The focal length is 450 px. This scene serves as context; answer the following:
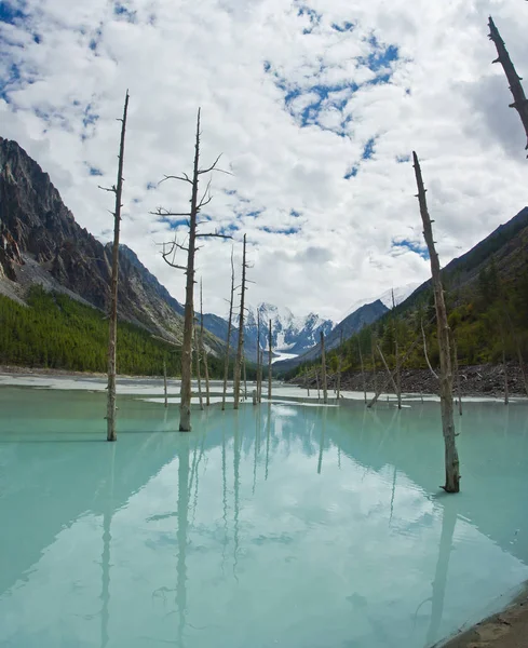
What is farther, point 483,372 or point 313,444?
point 483,372

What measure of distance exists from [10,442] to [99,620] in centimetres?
1217

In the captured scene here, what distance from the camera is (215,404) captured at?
39.2 metres

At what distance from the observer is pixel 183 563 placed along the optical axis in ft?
17.9

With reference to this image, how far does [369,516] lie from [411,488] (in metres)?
2.75

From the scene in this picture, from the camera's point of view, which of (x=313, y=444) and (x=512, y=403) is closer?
(x=313, y=444)

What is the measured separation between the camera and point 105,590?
184 inches

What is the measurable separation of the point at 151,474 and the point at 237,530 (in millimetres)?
4453

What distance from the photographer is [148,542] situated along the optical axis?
6.10 meters

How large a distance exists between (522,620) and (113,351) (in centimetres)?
1441

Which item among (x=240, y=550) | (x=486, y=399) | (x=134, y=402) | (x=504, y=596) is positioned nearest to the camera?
(x=504, y=596)

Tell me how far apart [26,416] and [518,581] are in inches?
916

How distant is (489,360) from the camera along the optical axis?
6931 cm

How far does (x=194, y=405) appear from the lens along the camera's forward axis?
37.4 meters

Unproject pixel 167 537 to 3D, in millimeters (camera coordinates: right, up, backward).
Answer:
(-1359, -3016, -6340)

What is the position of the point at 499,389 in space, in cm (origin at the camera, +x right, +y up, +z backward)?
(3200, -888, -6094)

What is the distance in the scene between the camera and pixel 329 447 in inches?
655

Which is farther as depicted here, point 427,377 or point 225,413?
point 427,377

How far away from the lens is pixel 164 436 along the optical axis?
1741 cm

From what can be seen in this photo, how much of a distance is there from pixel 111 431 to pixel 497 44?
1474 cm

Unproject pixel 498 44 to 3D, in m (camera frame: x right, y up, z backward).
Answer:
(3.90, 4.64, -7.46)

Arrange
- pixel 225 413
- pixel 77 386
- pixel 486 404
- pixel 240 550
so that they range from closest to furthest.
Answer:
pixel 240 550 → pixel 225 413 → pixel 486 404 → pixel 77 386

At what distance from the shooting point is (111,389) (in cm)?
1579
